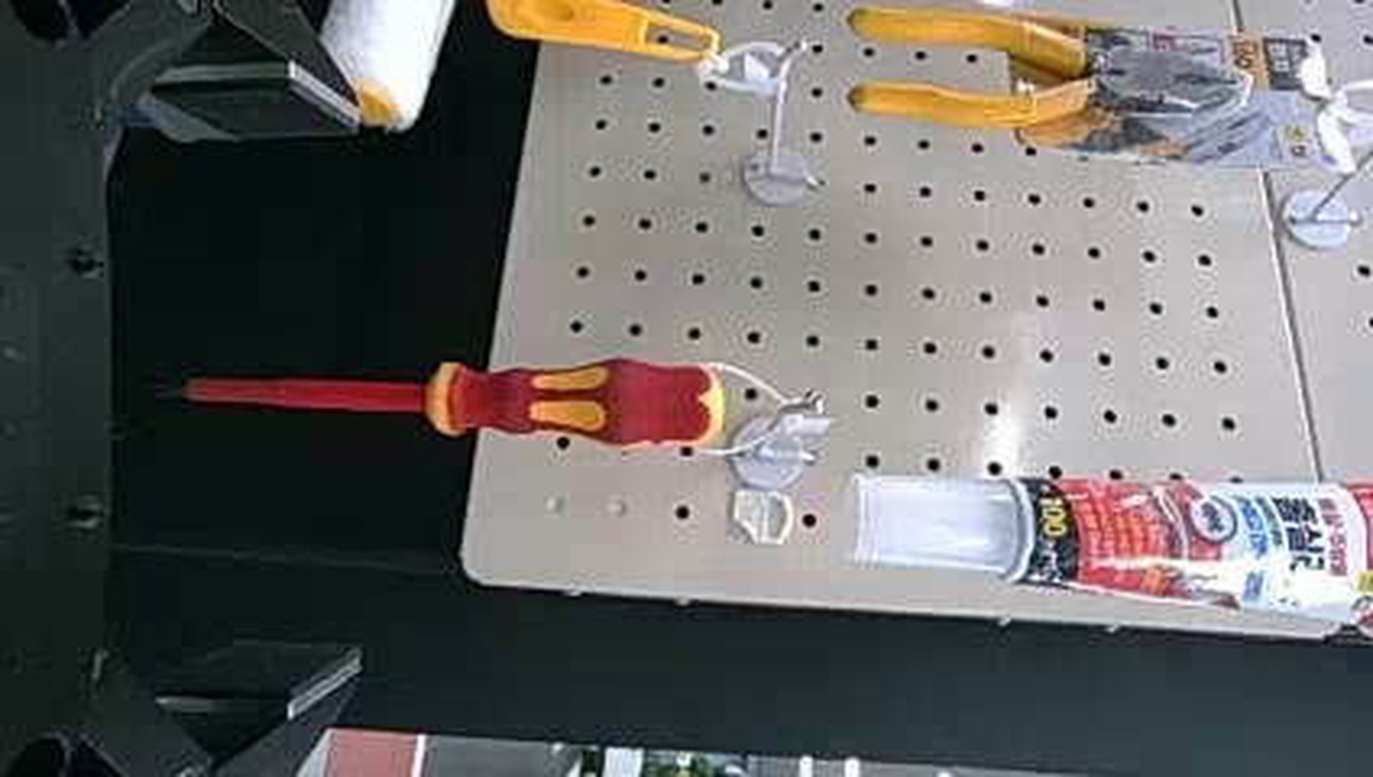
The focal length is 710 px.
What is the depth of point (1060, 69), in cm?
29.1
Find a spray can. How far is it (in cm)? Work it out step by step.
Pixel: (1251, 545)
Edge pixels: (1113, 593), (1115, 483)
Apparent span = √((1115 - 1113)² + (593 - 483)²) = 110 px
Actual span ≈ 3.6 cm
Depth = focal length × actual span / apparent span = 710 × 3.6 / 110 = 23.2 cm
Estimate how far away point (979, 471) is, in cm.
33.1
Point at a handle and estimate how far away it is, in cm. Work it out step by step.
Pixel: (626, 403)
Edge pixels: (429, 403), (723, 403)
Apparent span = 723 - 429 = 294 px
Actual span ≈ 10.1 cm
Depth = focal length × actual span / apparent span = 710 × 10.1 / 294 = 24.4 cm
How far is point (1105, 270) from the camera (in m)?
0.360
